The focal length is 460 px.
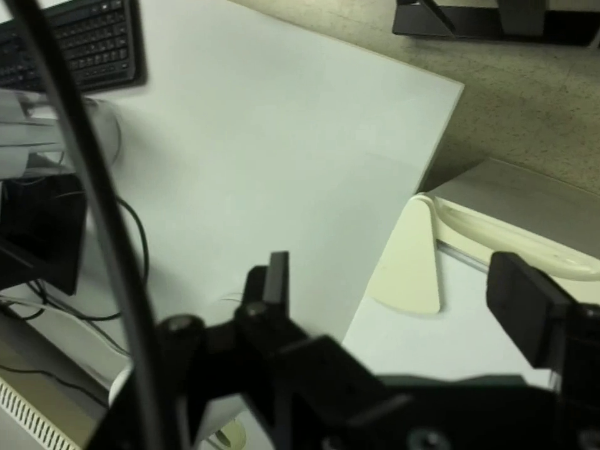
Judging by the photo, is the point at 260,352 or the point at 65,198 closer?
the point at 260,352

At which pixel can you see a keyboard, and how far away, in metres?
(100,44), 0.771 metres

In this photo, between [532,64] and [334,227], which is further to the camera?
[532,64]

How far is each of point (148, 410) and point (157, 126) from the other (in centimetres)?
72.9

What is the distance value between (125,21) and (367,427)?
0.81 m

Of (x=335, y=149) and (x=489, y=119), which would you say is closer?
(x=335, y=149)

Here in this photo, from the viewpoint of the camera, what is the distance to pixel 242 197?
2.282 ft

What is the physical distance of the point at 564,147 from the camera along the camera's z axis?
1083 millimetres

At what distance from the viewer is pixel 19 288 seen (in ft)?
3.34

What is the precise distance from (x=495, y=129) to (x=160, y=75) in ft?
2.72

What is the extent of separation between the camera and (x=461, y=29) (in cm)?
110.6

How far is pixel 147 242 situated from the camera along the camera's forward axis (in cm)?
80.5

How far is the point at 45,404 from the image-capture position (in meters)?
0.82

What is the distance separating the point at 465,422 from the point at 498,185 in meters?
0.64

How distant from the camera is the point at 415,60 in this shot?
1.23m

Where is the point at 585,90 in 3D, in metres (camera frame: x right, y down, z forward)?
(0.658, -0.309, 1.047)

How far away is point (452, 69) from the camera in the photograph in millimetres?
1186

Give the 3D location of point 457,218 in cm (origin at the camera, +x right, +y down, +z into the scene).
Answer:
(15.4, -0.6, 44.4)
